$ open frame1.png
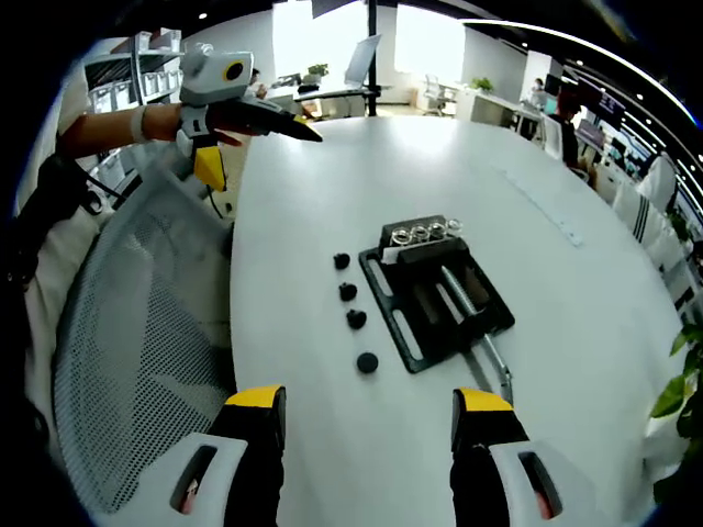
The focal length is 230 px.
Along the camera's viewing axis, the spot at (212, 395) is 18.1 centimeters out.
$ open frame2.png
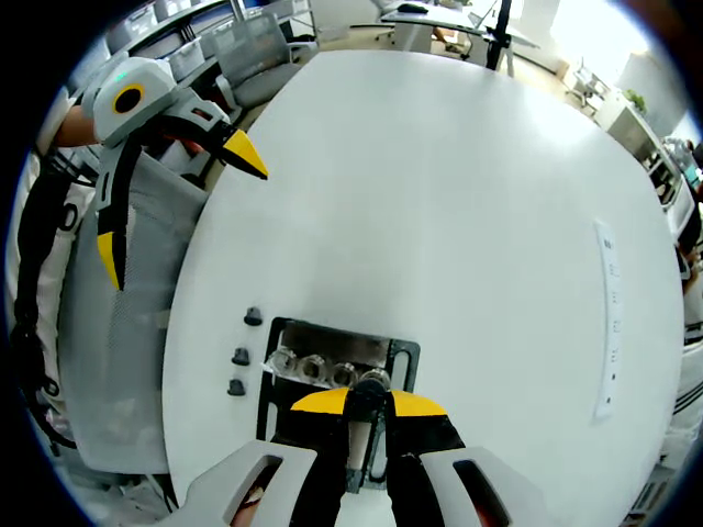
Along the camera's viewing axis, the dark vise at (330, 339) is 16.1 centimeters out.
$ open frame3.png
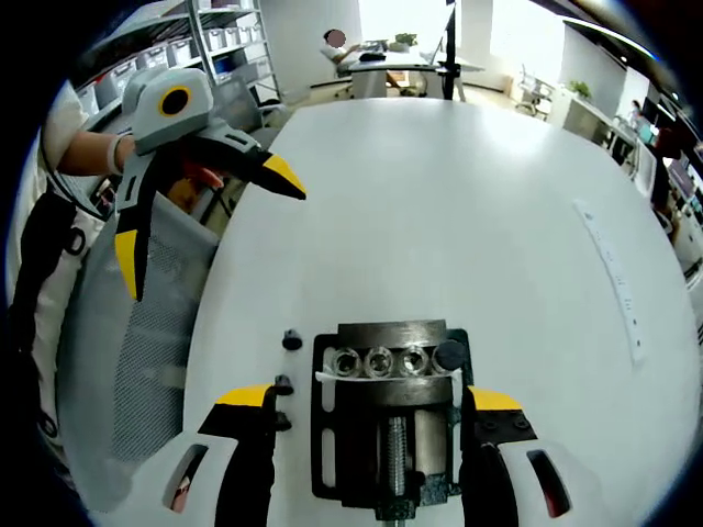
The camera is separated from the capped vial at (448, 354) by 12.9 centimeters.
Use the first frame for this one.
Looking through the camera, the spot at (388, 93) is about 343.6 centimeters away.
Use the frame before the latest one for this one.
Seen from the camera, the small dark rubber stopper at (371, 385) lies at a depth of 9.9 centimeters.
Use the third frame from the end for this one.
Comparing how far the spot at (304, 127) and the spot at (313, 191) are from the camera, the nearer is the spot at (304, 127).
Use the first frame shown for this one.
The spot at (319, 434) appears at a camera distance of 16.0 centimeters.
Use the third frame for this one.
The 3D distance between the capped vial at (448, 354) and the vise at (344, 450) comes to 10.7 centimeters.
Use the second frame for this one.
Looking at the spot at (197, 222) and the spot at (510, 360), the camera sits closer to the spot at (510, 360).
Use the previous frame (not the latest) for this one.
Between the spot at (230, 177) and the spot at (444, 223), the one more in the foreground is the spot at (444, 223).
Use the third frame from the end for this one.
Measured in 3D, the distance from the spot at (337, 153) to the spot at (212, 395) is 49.6 centimeters.
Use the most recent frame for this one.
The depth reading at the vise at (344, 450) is 14.1 centimeters.
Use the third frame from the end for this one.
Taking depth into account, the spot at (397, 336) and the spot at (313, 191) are 27.1 centimeters apart.
